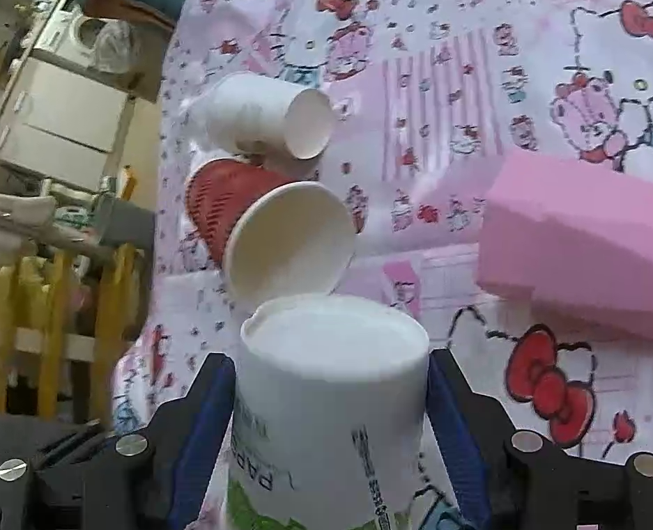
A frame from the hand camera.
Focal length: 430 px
**Checking: how far is the spot at x=440, y=290 from my camera right now, in mm?**
227 millimetres.

**Checking: how far is the spot at x=212, y=414 from my camera right now, in mm?**
97 millimetres.

**Checking: how far is the spot at x=6, y=223 from my camera right now, in mm?**
1157 millimetres.

